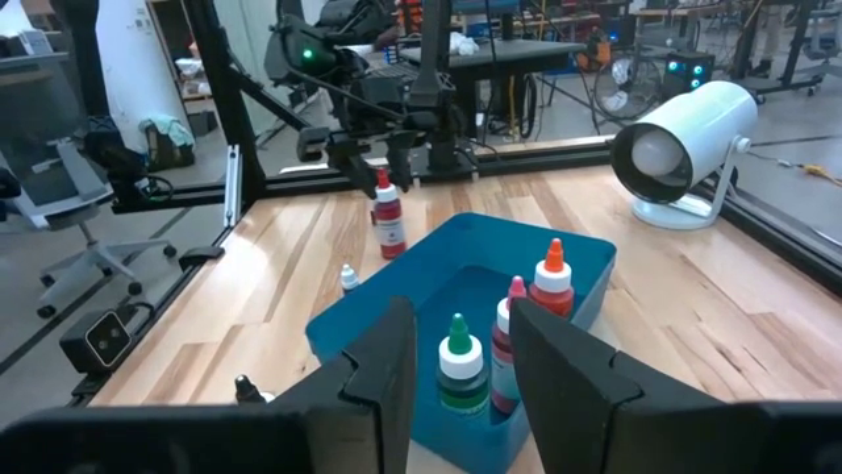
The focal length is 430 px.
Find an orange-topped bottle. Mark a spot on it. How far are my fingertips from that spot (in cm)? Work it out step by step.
Where the fingertips would meet: at (463, 312), depth ~ 10.9 cm
Orange-topped bottle: at (550, 289), depth ~ 32.8 cm
Ahead = object depth - fingertip depth = 32.8 - 10.9 = 21.9 cm
Right of the fingertips ~ 8.8 cm
Down from the fingertips ~ 1.9 cm
Straight-line distance = sqrt(ahead**2 + right**2 + down**2) = sqrt(21.9**2 + 8.8**2 + 1.9**2) = 23.7 cm
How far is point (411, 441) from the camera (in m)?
0.323
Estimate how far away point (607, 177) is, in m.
0.739
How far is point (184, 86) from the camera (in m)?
4.746
